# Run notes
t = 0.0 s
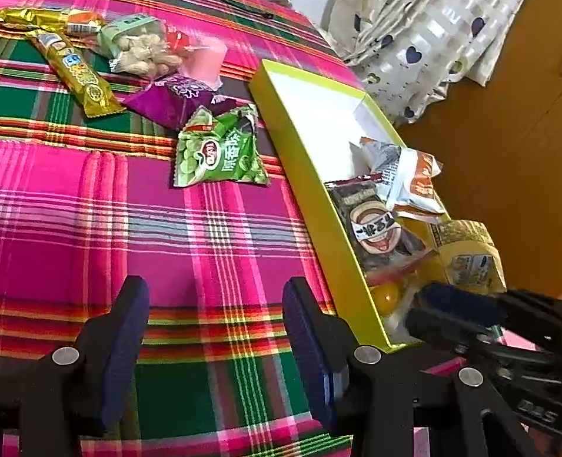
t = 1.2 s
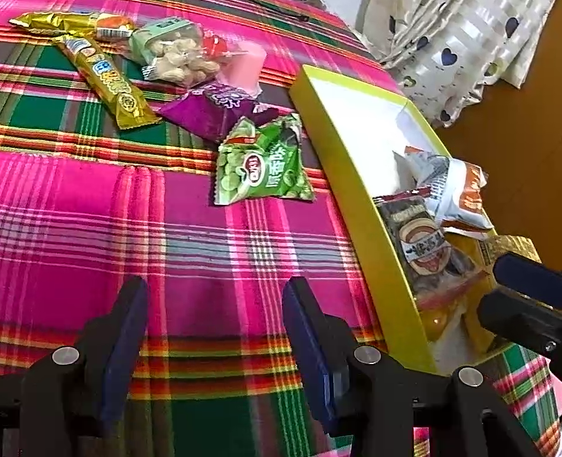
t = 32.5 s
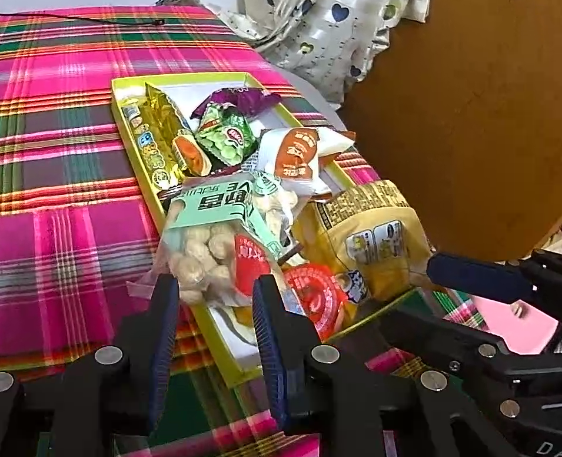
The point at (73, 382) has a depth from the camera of 7 centimetres.
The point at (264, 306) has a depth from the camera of 11 centimetres.
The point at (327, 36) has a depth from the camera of 88 centimetres.
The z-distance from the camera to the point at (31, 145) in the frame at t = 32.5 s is 25 centimetres.
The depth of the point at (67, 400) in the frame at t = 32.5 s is 6 centimetres.
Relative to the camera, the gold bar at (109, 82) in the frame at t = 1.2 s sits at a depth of 21 centimetres.
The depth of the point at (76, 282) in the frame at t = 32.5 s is 20 centimetres.
